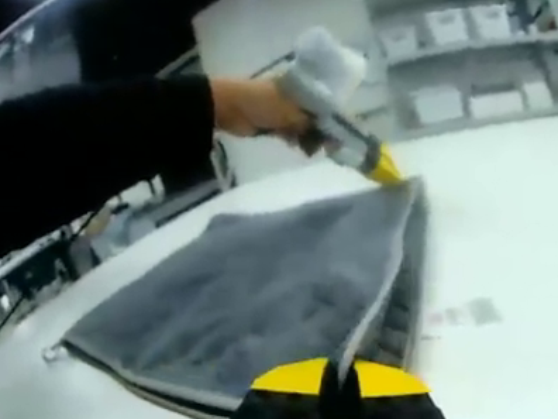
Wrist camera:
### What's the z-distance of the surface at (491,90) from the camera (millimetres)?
Close to 2011 mm.

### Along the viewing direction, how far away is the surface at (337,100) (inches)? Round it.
About 11 in from the camera.

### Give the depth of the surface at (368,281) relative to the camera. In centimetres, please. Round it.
Somewhere near 18 cm.

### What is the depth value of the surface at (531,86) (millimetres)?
1586 mm from the camera.

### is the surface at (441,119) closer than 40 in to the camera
No

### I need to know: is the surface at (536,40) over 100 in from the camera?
No

